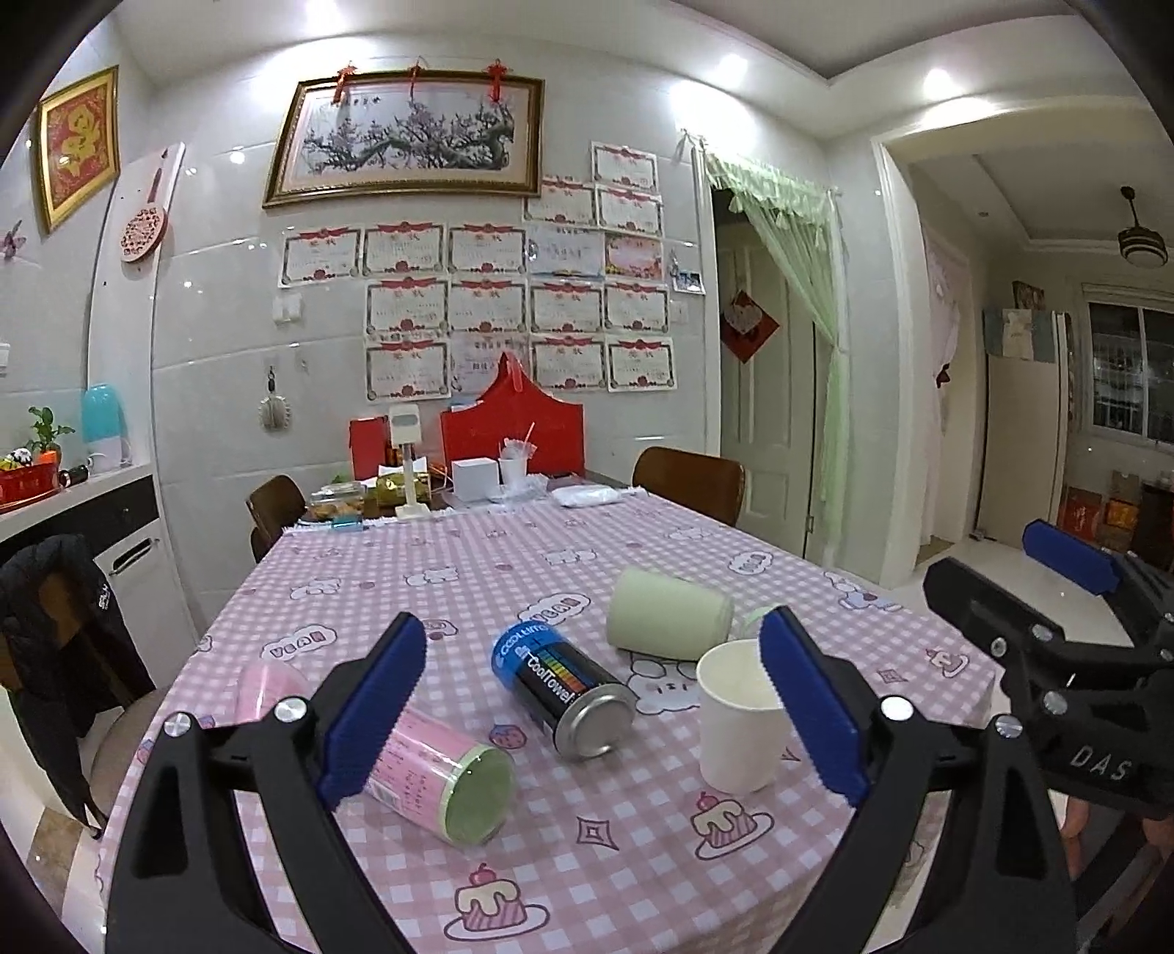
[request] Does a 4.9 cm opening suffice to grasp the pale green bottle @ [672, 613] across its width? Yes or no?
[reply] No
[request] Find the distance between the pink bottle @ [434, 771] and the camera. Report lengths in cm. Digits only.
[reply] 19.0
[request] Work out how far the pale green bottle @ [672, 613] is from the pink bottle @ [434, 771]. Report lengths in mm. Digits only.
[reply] 243
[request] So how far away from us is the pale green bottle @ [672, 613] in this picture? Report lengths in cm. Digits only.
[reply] 37.6
